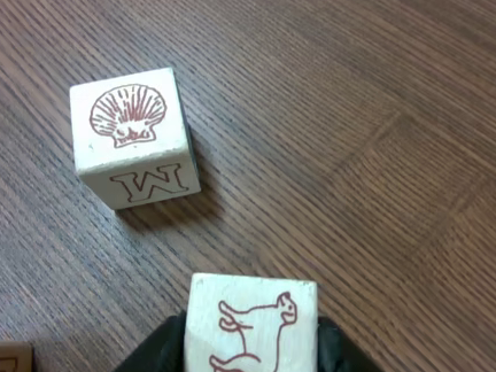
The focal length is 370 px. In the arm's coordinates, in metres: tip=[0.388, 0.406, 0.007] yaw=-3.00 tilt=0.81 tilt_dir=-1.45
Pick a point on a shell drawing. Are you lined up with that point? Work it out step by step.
Shell drawing: at (130, 108)
Where the gripper would land, going straight down: (249, 334)
Offset right in the image: about -0.034 m
Offset up in the image: about 0.058 m
Image right, in the arm's axes = (cos(yaw), sin(yaw)) = (cos(-3.00), sin(-3.00)) = (-0.990, -0.141)
Image up, in the arm's axes = (-sin(yaw), cos(yaw)) = (0.141, -0.990)
Move = offset right * image right + offset up * image up = -0.034 * (-0.990, -0.141) + 0.058 * (0.141, -0.990) = (0.042, -0.053) m
Goal = tip + move = (0.388, 0.406) + (0.042, -0.053) = (0.430, 0.353) m
Distance to move = sqrt(0.042^2 + (-0.053)^2) = 0.068 m
Lined up (within 0.02 m)? 0.068 >= 0.02, so no
